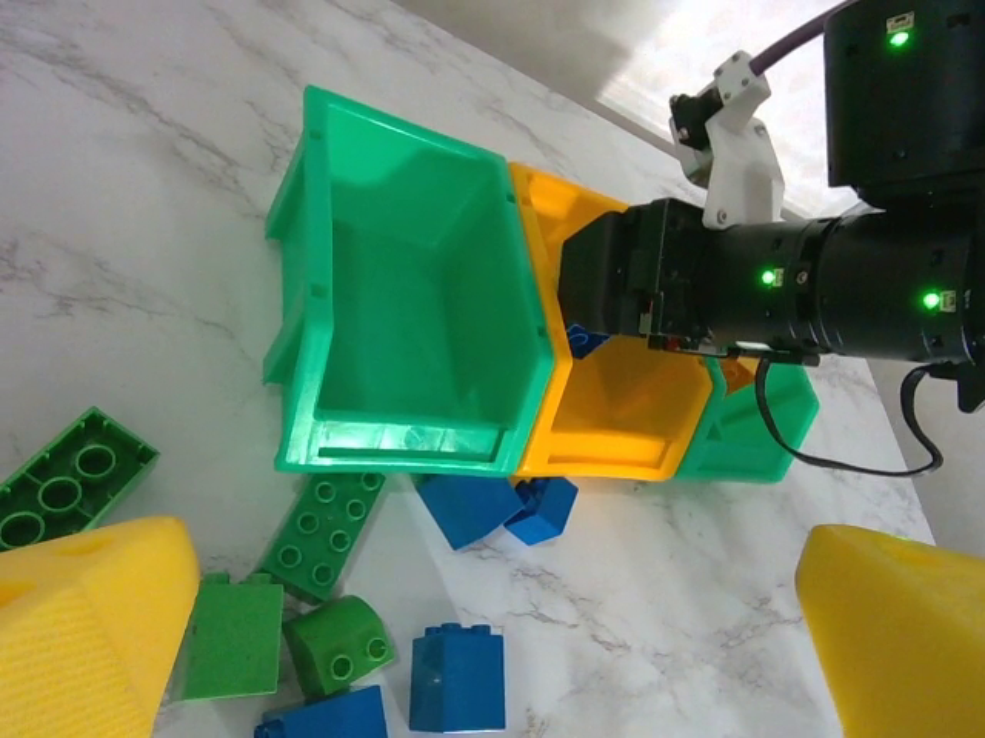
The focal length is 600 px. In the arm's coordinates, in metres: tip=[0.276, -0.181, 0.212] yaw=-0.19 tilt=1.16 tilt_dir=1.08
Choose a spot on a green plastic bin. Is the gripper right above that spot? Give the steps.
Green plastic bin: pixel (310, 308)
Spot straight below the gripper: (238, 649)
Offset right in the picture ≈ -0.011 m (as if seen from straight overhead; perspective puts the point's pixel right of the landing spot)
Offset up in the picture ≈ 0.117 m
Picture right, in the arm's axes = (cos(yaw), sin(yaw)) = (cos(-0.19), sin(-0.19)) = (0.982, -0.189)
Picture up, in the arm's axes = (-sin(yaw), cos(yaw)) = (0.189, 0.982)
Move = offset right × picture right + offset up × picture up = -0.011 × (0.982, -0.189) + 0.117 × (0.189, 0.982) = (0.011, 0.117) m
Target = tip + move = (0.276, -0.181) + (0.011, 0.117) = (0.287, -0.064) m
Length of the move = √(0.011² + 0.117²) = 0.118 m
Lined up (within 0.02 m)? 0.118 ≥ 0.02, so no
